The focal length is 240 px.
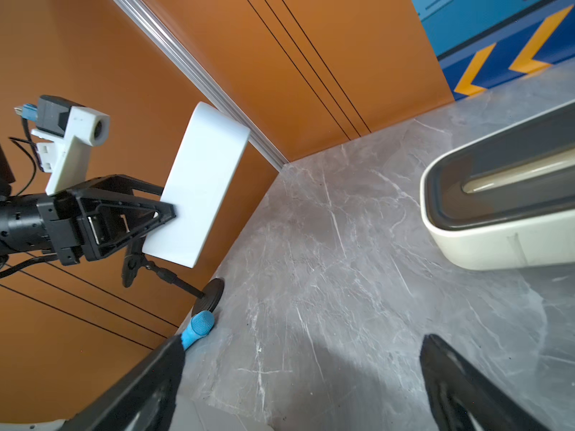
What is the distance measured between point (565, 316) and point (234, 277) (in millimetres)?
602

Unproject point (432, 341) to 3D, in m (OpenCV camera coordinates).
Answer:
(0.054, 0.043, 0.087)

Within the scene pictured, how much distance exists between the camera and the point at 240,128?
269mm

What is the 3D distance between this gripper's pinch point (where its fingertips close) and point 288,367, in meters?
0.30

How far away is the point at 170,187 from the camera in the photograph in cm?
27.1

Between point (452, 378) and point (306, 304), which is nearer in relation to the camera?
point (452, 378)

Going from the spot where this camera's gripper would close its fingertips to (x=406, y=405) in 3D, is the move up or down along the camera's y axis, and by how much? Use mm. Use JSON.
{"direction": "down", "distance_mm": 119}

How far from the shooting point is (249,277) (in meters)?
0.60

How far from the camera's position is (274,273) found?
0.53 meters

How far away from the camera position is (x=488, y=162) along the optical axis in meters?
0.23

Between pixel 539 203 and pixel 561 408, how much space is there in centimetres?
13.6

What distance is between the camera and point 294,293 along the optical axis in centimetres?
43.9

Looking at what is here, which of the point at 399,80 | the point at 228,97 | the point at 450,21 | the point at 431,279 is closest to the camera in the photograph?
the point at 431,279

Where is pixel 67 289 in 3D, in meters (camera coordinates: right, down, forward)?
(-0.539, 0.169, 0.636)

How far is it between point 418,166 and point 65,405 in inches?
37.51

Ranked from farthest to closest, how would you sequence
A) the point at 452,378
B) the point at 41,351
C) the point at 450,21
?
the point at 41,351
the point at 450,21
the point at 452,378

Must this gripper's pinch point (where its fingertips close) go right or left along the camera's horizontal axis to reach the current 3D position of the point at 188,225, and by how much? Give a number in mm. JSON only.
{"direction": "left", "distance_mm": 120}

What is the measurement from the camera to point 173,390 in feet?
0.29

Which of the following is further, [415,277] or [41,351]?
[41,351]

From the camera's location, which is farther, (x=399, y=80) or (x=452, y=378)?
(x=399, y=80)

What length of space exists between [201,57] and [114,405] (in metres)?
0.88

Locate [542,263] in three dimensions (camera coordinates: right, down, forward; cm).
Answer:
(22.1, 3.8, 19.5)

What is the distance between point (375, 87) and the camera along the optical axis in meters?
0.53

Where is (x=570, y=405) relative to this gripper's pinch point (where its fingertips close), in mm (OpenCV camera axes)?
(190, 74, 62)

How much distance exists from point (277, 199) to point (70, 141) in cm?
54.9

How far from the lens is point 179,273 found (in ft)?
2.49

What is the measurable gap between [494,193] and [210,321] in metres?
0.57
